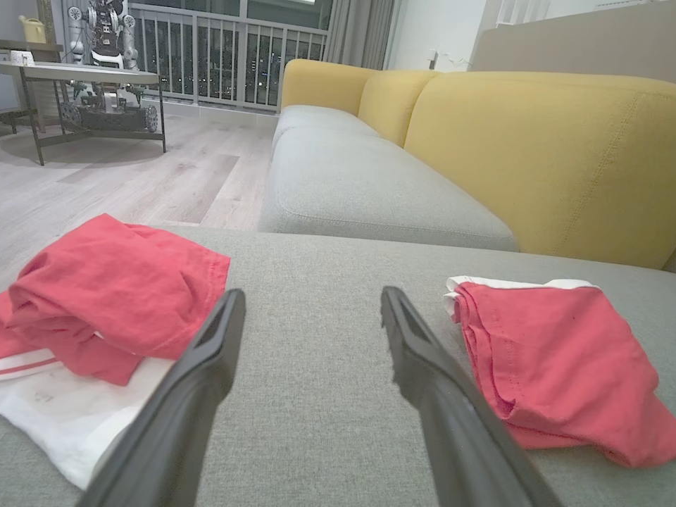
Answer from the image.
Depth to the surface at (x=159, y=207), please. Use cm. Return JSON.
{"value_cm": 132.9}
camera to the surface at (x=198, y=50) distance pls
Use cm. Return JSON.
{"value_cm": 293.5}
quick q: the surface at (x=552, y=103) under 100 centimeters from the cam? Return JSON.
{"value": true}
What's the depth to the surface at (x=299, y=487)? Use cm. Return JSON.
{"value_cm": 20.3}
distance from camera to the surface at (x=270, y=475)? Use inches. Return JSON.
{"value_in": 8.1}
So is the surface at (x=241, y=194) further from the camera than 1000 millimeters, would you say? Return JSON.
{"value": true}
